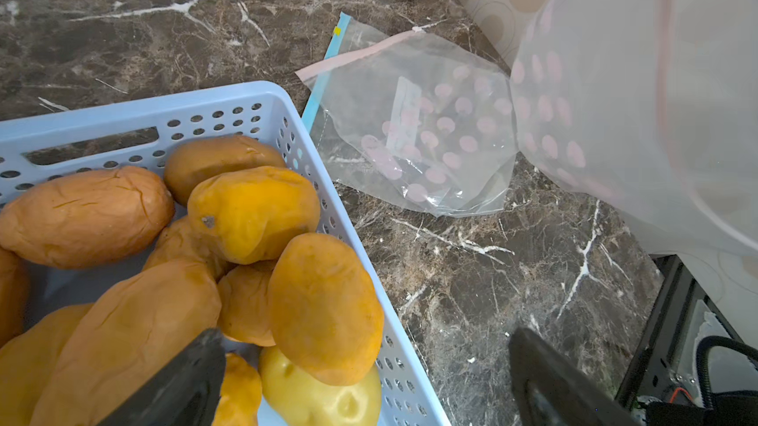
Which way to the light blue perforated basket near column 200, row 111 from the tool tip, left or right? left
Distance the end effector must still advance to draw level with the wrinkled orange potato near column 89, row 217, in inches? 3.4 inches
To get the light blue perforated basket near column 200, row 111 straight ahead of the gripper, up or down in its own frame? up
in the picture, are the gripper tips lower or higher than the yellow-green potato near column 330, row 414 higher
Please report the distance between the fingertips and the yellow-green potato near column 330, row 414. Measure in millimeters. 134 millimeters
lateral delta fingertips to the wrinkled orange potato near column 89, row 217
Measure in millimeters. left by 167 millimeters
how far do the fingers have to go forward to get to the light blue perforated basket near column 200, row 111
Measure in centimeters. 14.9 centimeters
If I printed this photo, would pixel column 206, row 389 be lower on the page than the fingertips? yes
